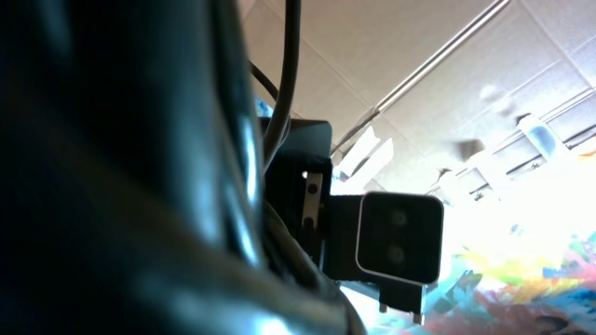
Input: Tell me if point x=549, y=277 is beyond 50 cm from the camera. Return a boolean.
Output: True
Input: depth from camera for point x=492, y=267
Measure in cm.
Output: Roughly 110.3 cm.
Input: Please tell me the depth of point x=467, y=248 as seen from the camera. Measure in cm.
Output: The depth is 107.7 cm.
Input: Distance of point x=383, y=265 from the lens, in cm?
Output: About 15.2 cm from the camera.
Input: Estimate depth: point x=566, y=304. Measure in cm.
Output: Close to 113.1 cm.
